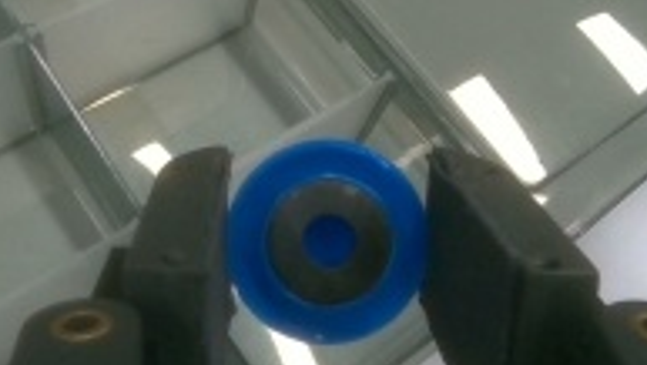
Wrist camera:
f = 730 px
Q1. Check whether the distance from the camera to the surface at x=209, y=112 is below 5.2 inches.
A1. nope

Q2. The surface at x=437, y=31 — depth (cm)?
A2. 21.7 centimeters

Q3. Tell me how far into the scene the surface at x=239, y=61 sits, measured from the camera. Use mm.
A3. 198 millimeters

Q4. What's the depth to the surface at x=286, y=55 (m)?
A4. 0.201 meters

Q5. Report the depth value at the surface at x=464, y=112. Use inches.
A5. 8.2 inches

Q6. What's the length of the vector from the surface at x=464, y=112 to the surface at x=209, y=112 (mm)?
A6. 71 millimeters

